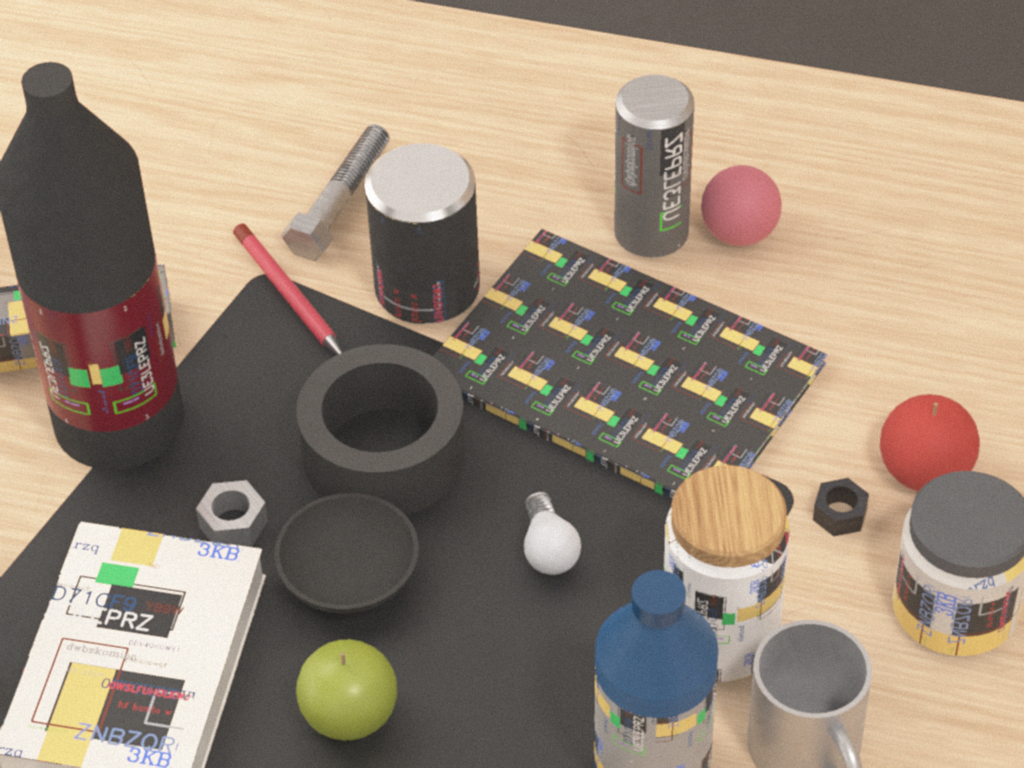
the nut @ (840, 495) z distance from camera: 1.71 meters
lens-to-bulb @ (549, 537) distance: 1.66 meters
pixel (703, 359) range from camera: 1.78 meters
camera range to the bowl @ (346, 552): 1.69 meters
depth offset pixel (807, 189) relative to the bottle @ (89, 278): 0.30 meters
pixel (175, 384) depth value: 1.73 meters
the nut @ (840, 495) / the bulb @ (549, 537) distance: 0.20 meters
